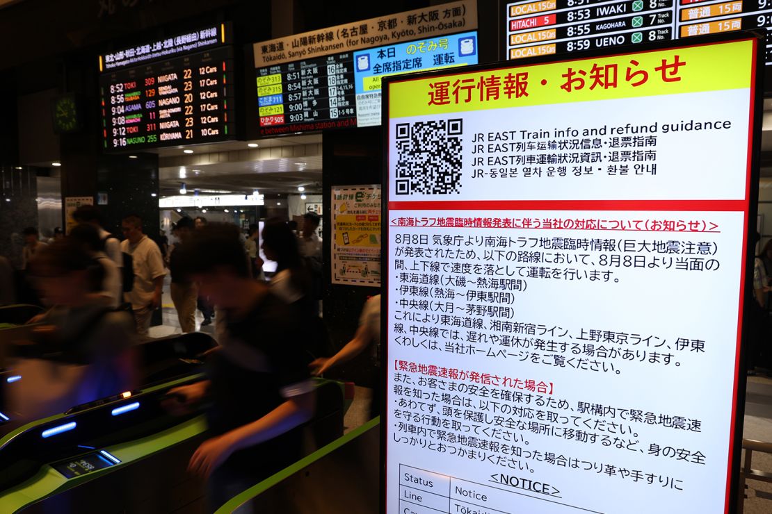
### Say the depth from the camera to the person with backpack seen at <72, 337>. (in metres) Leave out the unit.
3.14

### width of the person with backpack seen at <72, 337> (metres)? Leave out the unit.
0.47

